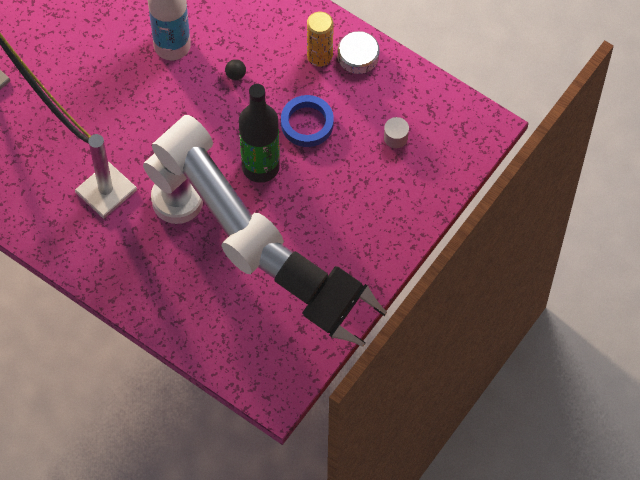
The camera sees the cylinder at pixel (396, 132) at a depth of 406 cm.
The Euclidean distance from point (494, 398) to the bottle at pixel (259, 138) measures 110 cm.
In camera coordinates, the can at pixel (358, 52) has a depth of 414 cm.
